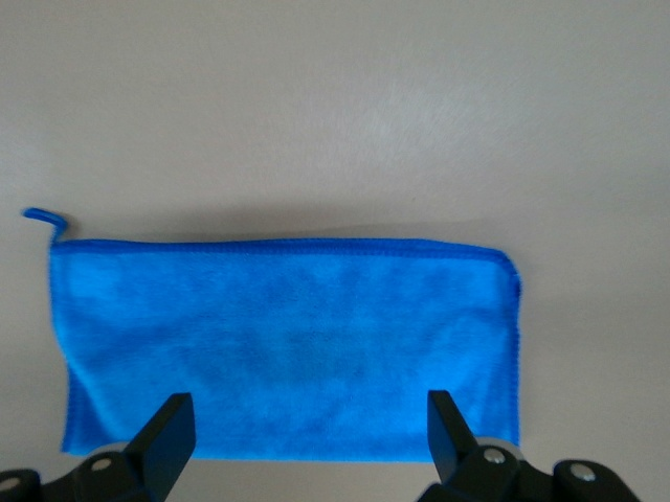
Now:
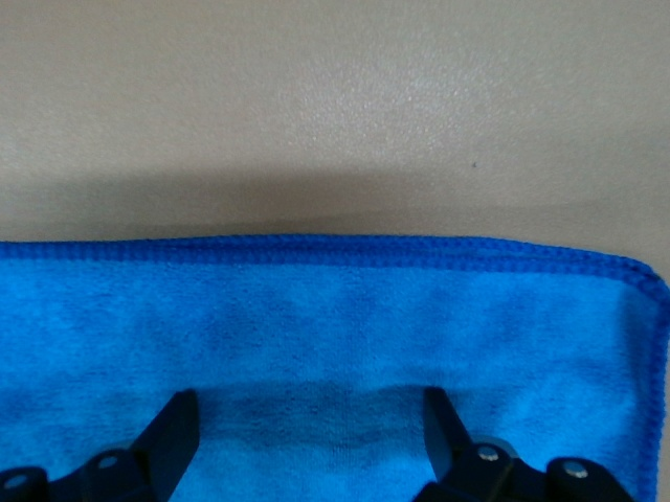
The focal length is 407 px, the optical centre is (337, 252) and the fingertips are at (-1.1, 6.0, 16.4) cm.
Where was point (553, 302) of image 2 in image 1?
[459, 275]
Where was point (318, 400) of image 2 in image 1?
[328, 333]
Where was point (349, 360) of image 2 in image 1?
[345, 308]
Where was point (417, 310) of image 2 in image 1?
[383, 279]
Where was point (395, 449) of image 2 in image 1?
[373, 363]
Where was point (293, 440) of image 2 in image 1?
[314, 357]
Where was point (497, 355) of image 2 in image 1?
[429, 305]
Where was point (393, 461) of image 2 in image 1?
[372, 371]
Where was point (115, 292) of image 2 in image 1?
[217, 270]
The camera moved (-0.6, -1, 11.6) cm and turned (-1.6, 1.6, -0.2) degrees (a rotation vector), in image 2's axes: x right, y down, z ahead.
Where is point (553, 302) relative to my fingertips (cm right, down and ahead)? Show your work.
Match in image 1: (459, 275)
Lens distortion: small
Without the rotation = (459, 275) rotated by (1.6, -1.6, 0.2) degrees = (447, 264)
Disparity in x = 447 - 553 = -106 px
Pixels from centre = 447 - 337 = 110 px
Depth = (focal length × move right - pixels from centre × move ahead) / disparity = (407 × (-0.6) - 110 × 11.6) / (-106) = (-244.2 - 1276) / (-106) = -1520.2 / (-106) = 14.3 cm
Right of the camera = (x - centre x) × depth / focal length = (553 - 337) × 14.3 / 407 = 7.6 cm
Down from the camera = (y - centre y) × depth / focal length = (302 - 252) × 14.3 / 407 = 1.8 cm
Offset = (right, down, depth) - fingertips = (7.6, 1.8, 14.3) - (-1.1, 6.0, 16.4) = (8.7, -4.2, -2.1) cm
Between the fingers? no
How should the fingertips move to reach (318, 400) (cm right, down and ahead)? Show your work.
Match in image 1: (328, 333)
Lens distortion: small
Without the rotation = (328, 333) rotated by (1.6, -1.6, 0.2) degrees = (316, 321)
Disparity in y = 321 - 400 = -79 px
Pixels from centre = 321 - 252 = 69 px
Depth = (focal length × move down - pixels from centre × move ahead) / disparity = (407 × (-1) - 69 × 11.6) / (-79) = (-407 - 800.4) / (-79) = -1207.4 / (-79) = 15.3 cm
Right of the camera = (x - centre x) × depth / focal length = (318 - 337) × 15.3 / 407 = -0.7 cm
Down from the camera = (y - centre y) × depth / focal length = (400 - 252) × 15.3 / 407 = 5.6 cm
Offset = (right, down, depth) - fingertips = (-0.7, 5.6, 15.3) - (-1.1, 6.0, 16.4) = (0.4, -0.4, -1.1) cm
Between the fingers? yes
